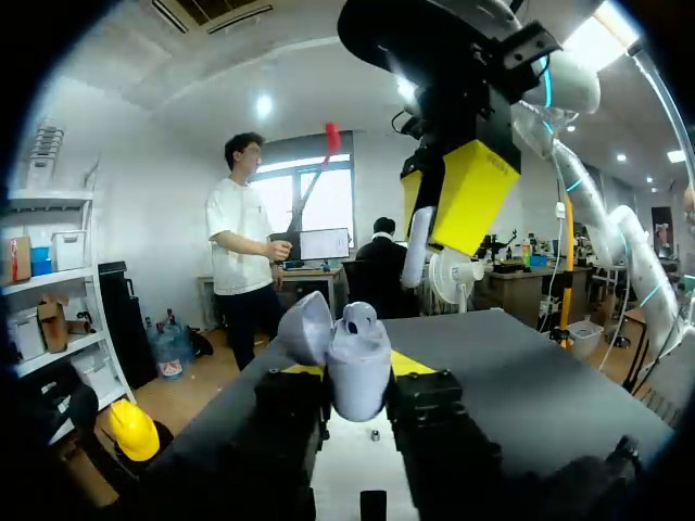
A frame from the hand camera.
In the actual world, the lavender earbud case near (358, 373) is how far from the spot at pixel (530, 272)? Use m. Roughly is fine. 1.7 metres.
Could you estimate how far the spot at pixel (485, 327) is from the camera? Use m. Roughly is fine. 0.5 metres.
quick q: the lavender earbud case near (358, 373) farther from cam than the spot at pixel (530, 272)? No.
